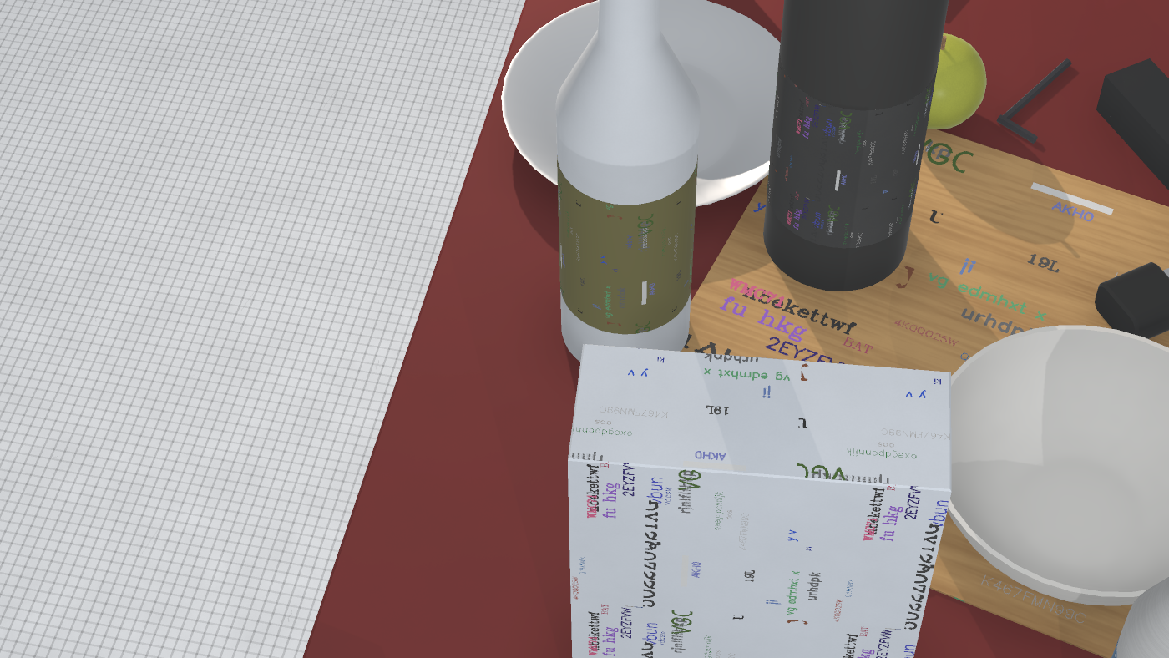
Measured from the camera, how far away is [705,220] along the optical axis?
1.31m

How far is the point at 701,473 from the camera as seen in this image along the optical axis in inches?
36.26

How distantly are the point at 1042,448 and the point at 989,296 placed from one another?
0.12 meters

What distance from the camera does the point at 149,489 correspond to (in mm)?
2234

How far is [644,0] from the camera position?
1.04 meters

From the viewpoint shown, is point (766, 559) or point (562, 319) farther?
point (562, 319)

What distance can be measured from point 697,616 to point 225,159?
1624 millimetres

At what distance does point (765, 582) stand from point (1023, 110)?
503 millimetres

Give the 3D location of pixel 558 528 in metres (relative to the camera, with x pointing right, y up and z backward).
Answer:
(-0.015, -0.111, -1.171)

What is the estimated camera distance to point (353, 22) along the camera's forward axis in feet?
8.77

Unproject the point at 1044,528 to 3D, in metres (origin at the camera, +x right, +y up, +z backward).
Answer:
(0.252, -0.109, -1.162)

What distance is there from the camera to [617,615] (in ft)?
3.35

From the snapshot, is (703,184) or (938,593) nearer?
(938,593)

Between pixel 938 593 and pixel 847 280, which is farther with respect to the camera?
pixel 847 280

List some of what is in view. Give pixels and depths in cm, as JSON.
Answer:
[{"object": "hex key", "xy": [1026, 99], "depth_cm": 136.7}, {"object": "bowl", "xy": [1065, 461], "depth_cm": 119.0}]

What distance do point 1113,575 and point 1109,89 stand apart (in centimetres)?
35.4

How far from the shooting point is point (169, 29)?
8.754 feet

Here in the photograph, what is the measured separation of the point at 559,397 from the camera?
4.027 feet
